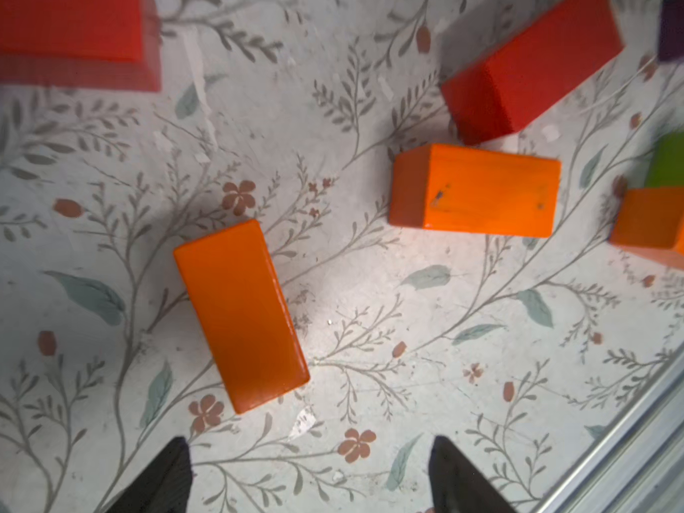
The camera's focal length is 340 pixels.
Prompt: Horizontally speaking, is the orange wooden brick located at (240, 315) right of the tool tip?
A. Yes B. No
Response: B

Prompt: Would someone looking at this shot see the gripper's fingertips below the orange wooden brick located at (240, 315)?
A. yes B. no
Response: A

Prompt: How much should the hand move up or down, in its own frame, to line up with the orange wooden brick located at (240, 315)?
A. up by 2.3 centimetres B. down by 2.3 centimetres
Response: A

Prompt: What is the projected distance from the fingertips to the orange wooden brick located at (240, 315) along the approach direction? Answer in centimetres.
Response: 3.0 centimetres

